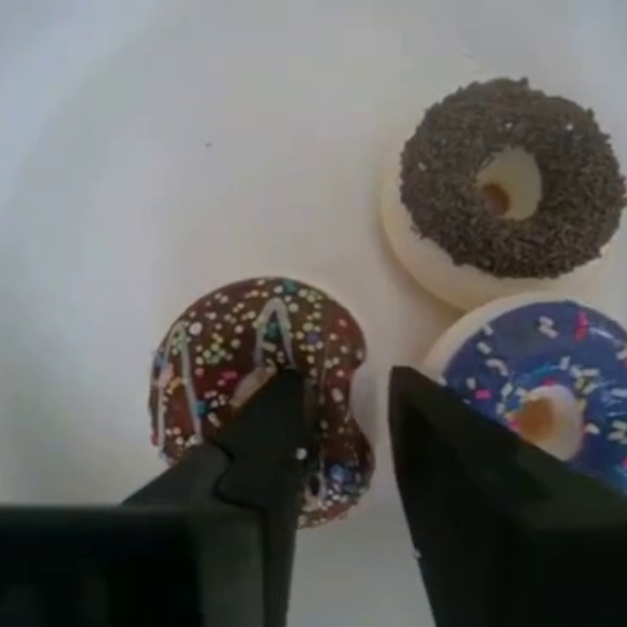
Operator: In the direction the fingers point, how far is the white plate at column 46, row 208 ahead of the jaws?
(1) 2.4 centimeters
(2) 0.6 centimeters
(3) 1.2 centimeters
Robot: 1
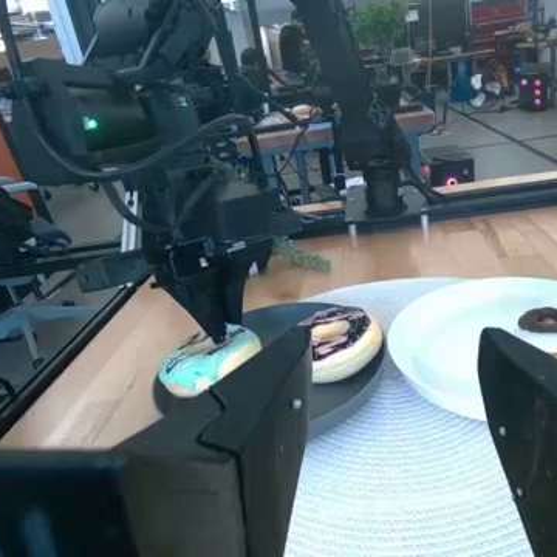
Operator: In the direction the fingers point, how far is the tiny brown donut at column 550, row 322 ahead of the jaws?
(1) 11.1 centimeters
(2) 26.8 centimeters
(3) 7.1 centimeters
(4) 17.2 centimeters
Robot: 2
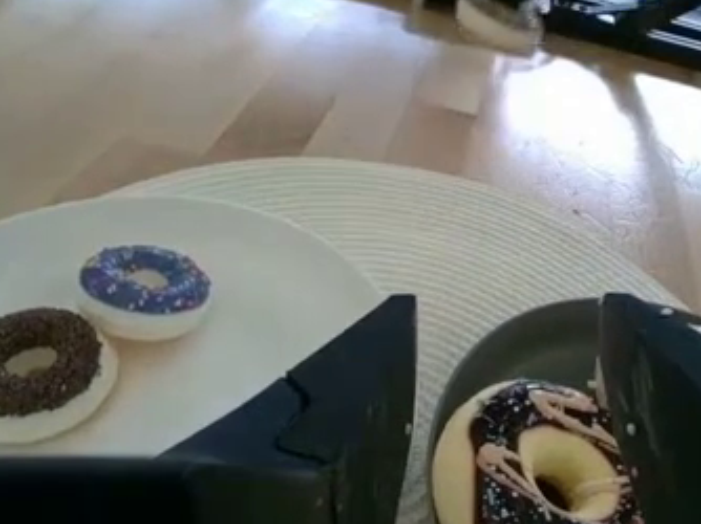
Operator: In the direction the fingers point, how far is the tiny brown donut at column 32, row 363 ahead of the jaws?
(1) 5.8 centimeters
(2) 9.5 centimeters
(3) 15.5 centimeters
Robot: 2
